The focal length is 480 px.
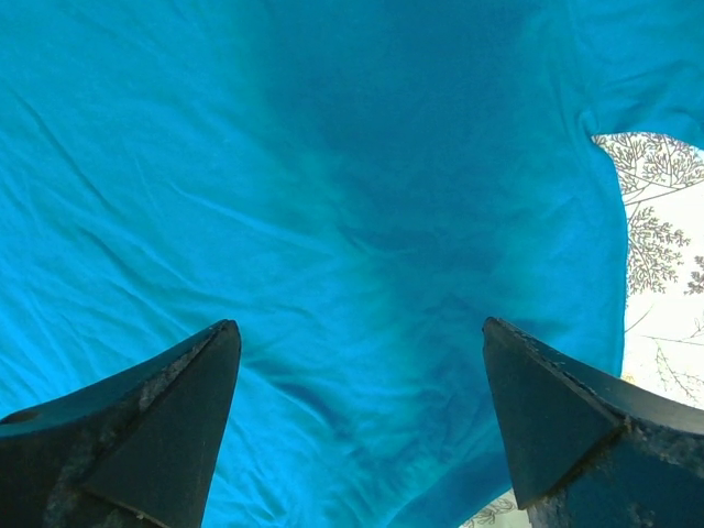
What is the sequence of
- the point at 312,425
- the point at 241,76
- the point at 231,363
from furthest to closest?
the point at 312,425 > the point at 241,76 > the point at 231,363

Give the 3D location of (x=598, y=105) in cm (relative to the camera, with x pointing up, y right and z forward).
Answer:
(7.5, 11.6, 22.0)

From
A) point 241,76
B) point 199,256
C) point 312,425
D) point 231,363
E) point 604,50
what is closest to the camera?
point 231,363

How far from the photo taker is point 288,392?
0.295 meters

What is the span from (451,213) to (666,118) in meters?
0.108

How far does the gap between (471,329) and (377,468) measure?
0.111 meters

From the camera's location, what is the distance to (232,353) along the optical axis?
144 mm

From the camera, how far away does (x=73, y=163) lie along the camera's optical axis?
267mm

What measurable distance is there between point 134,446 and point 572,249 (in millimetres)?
223

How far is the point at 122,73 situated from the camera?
0.812ft

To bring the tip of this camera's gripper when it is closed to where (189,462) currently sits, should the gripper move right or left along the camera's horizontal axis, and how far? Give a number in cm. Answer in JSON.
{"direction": "left", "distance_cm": 4.0}

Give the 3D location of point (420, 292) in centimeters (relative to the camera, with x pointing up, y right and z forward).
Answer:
(-1.6, 3.8, 26.2)

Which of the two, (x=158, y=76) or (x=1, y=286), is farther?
(x=1, y=286)

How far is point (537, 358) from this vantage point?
106 millimetres

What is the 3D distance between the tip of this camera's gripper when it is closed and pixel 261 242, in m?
0.133

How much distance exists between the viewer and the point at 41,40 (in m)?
0.248

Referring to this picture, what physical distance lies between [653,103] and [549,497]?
0.648 feet

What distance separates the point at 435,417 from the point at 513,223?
0.408 feet

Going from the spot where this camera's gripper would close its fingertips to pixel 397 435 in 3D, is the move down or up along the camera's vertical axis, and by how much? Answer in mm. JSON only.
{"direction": "down", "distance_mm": 85}

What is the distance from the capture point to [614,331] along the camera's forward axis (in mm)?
253

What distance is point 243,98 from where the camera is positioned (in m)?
0.243

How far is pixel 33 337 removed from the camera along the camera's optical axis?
310 millimetres

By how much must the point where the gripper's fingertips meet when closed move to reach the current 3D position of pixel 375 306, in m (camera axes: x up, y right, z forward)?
(-0.004, 0.011, 0.119)

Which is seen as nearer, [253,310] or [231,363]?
[231,363]

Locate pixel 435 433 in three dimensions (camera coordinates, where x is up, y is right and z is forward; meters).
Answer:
(-0.103, 0.050, 0.286)

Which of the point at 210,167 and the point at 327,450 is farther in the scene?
the point at 327,450

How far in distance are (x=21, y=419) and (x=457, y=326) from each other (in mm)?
219
